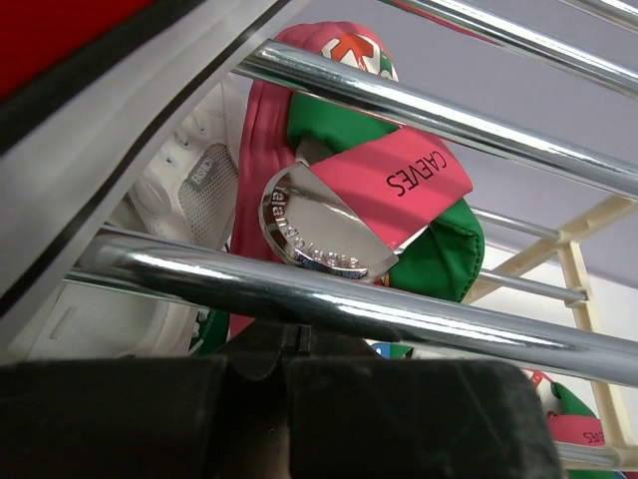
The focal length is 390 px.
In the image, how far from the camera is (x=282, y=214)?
123 millimetres

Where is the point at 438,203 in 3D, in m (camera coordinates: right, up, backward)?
(0.043, 0.016, -0.145)

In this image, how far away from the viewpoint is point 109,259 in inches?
2.78

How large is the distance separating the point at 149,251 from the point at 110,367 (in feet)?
0.142

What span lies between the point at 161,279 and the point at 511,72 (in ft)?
1.193

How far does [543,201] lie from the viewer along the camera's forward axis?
1.581 ft

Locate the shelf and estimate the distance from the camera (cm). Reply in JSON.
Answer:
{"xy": [399, 309], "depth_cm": 8.2}

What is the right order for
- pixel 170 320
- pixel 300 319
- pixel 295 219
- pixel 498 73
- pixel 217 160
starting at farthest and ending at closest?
pixel 498 73 > pixel 217 160 > pixel 170 320 > pixel 295 219 > pixel 300 319

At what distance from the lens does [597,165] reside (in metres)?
0.102

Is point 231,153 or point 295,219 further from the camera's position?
point 231,153

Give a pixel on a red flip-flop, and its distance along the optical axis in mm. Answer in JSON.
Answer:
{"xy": [419, 180], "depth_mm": 145}

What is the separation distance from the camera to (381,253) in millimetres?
127

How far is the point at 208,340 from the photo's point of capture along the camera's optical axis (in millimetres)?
321

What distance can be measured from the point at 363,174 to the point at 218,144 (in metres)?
0.113

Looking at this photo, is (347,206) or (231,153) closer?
(347,206)

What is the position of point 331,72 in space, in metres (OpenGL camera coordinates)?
(0.002, 0.042, -0.094)

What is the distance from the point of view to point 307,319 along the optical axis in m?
0.081

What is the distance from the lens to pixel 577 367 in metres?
0.089
